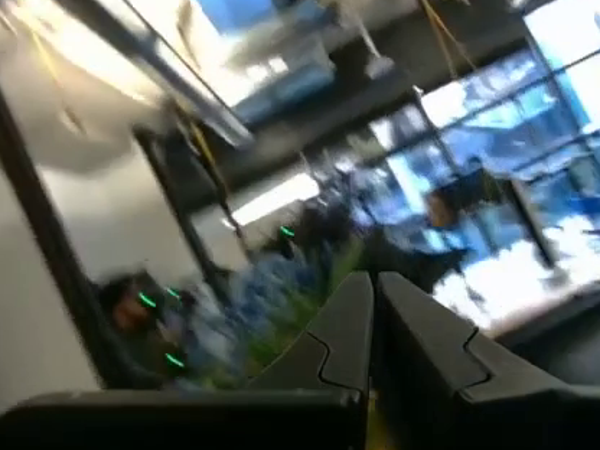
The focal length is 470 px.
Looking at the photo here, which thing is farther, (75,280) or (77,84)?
(77,84)

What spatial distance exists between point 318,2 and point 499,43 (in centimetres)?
166.6

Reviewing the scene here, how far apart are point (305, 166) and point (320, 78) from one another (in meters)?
0.773

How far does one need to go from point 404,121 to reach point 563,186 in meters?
1.480

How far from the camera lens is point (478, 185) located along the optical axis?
3762 mm

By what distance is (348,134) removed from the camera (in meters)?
3.989

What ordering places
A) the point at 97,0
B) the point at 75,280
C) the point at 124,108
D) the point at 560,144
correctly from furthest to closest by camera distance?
1. the point at 560,144
2. the point at 124,108
3. the point at 97,0
4. the point at 75,280

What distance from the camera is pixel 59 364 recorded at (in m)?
2.999

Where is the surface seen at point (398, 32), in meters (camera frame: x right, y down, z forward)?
(0.858, -1.665, 3.960)

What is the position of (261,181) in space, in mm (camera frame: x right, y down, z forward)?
(-313, -373, 4003)

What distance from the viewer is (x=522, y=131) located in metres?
3.883

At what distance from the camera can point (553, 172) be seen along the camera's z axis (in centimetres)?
385.6

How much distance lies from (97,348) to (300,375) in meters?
0.761

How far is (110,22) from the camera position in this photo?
8.363 ft

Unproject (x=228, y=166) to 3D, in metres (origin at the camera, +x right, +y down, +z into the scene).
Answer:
(-0.591, -0.494, 4.008)

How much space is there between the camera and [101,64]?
3.052 meters

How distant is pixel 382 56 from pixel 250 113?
1240 millimetres

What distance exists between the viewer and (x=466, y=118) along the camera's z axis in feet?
12.855

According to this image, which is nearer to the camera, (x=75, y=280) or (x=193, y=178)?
(x=75, y=280)

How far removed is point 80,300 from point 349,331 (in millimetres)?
782

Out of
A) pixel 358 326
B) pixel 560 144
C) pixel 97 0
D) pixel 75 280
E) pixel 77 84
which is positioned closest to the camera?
pixel 358 326

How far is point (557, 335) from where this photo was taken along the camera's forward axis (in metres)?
0.703
